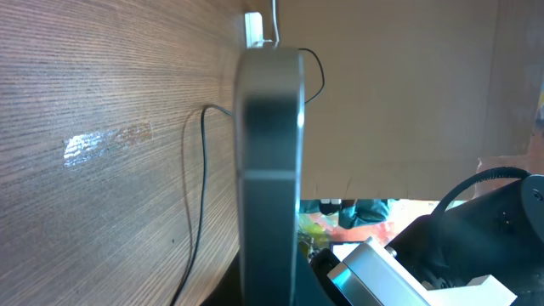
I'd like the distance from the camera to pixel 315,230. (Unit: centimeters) Around 256.6 centimeters
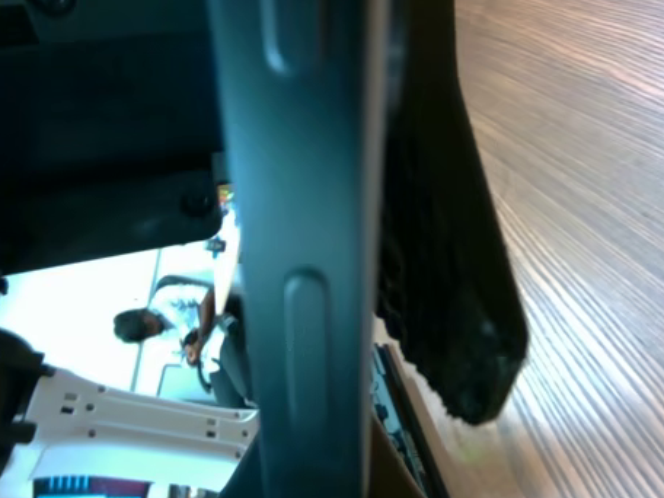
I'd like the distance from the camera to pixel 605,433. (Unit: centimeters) Around 30.2 centimeters
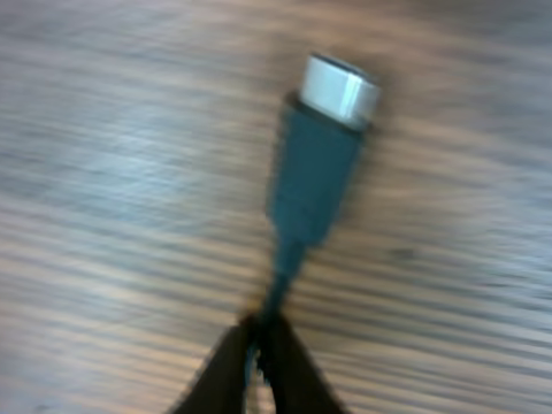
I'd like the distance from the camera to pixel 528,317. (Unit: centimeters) Around 8.1 centimeters
